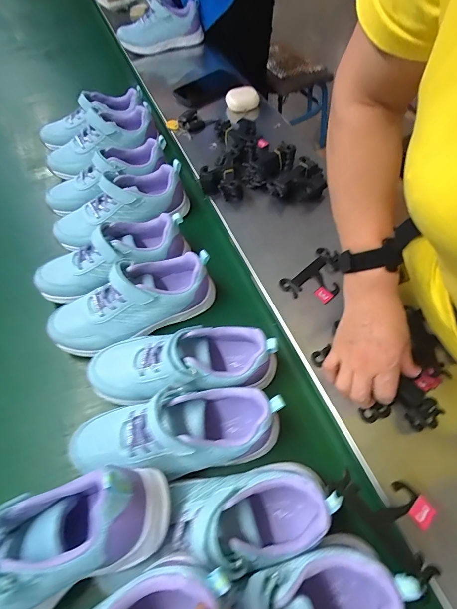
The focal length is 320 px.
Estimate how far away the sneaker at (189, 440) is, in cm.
35.0
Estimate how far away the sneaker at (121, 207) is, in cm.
54.0
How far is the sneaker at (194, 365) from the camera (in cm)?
39.0
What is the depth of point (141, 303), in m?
0.41
